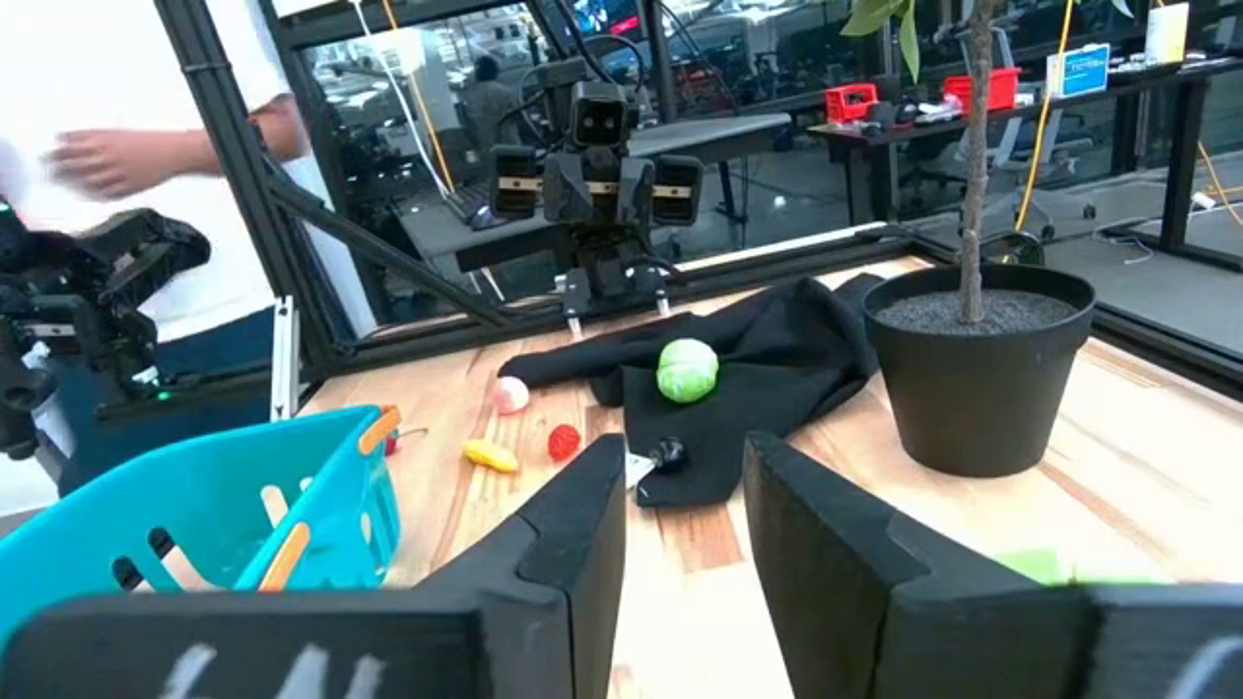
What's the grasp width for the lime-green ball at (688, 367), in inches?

1.8

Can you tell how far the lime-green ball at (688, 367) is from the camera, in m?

0.502

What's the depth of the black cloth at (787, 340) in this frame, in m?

0.536

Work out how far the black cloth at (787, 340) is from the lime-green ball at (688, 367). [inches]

3.8

